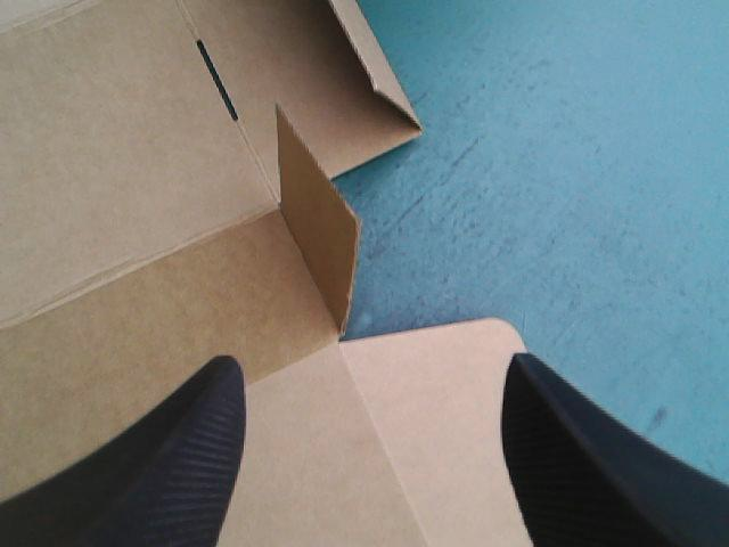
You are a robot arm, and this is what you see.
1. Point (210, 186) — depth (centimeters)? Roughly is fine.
35 cm.
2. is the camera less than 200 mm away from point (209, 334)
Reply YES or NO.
NO.
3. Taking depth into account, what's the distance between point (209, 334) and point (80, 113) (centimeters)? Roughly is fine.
17 cm.
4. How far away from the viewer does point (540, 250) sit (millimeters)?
361 mm.
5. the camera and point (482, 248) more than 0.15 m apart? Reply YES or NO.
YES.
